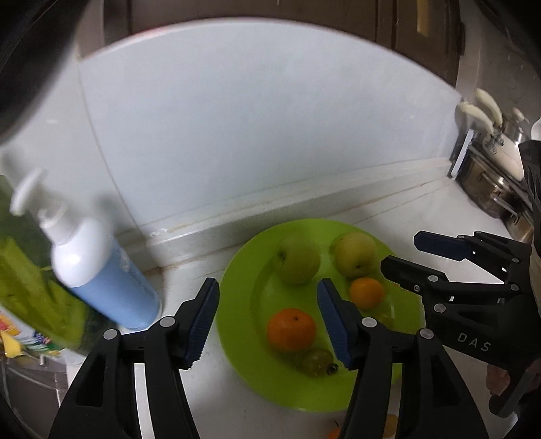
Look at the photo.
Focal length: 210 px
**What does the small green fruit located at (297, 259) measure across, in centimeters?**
Around 4.6 centimeters.

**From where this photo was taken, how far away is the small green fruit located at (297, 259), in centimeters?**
Around 19.0 centimeters.

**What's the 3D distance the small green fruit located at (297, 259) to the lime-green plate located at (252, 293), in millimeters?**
Around 59 millimeters.

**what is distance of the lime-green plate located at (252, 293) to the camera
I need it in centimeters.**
Around 20.5 centimeters.

